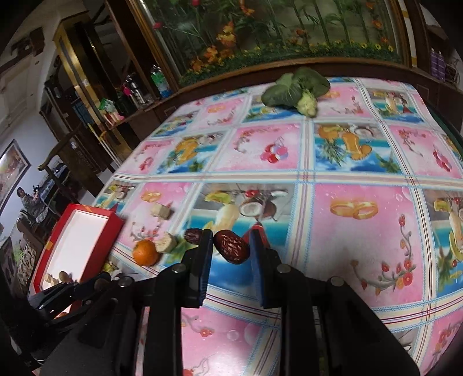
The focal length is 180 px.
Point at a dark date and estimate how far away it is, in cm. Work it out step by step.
Location: (230, 245)
Edges: (218, 231), (244, 261)
Size in the image = √((244 − 218)² + (261 − 231)²) = 40 px
True size ≈ 2.6 cm
Distance = focal length × true size ÷ size in the image = 180 × 2.6 ÷ 40 = 11.7 cm
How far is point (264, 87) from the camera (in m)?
0.424
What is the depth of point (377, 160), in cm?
16.7
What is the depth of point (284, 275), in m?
0.073
